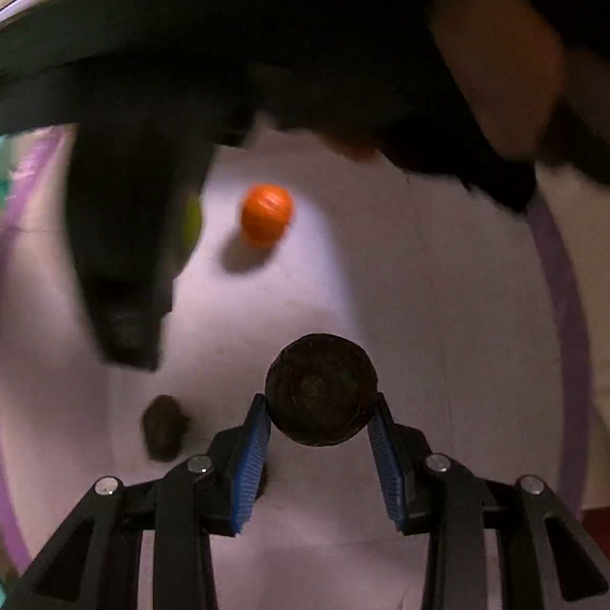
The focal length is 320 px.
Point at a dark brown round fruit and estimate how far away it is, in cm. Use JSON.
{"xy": [320, 389], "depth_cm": 10.5}
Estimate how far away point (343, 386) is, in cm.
10.5
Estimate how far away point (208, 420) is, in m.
0.19
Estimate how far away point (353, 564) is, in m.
0.16
